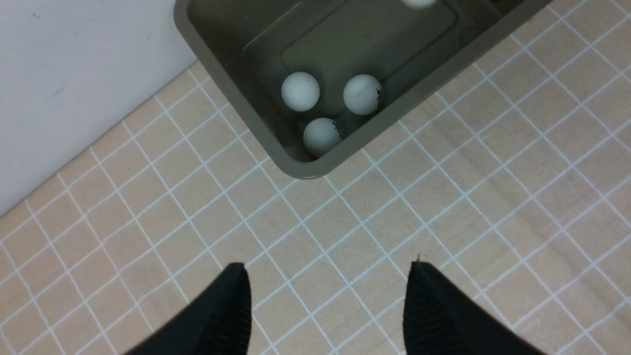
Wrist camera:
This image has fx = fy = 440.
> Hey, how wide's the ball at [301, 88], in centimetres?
The real-world width of the ball at [301, 88] is close to 3.9 cm.
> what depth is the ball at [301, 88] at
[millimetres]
From the lens, the ball at [301, 88] is about 441 mm away.
